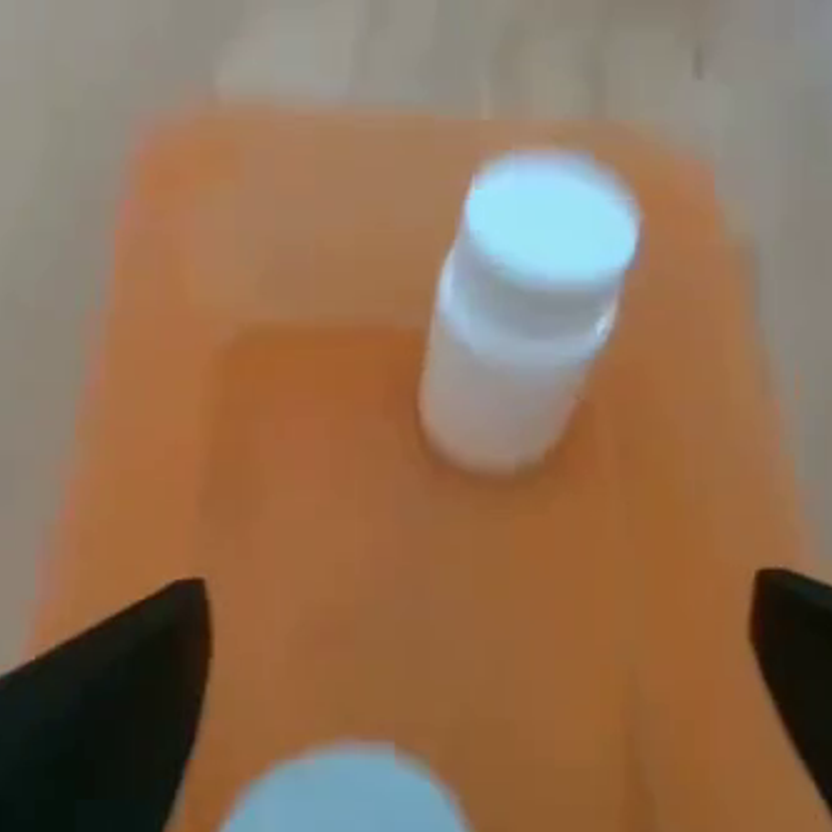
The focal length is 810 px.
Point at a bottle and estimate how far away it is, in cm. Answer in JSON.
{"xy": [548, 241], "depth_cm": 16.1}
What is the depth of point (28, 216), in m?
0.248
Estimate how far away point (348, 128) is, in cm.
27.7
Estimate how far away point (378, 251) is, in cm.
25.1
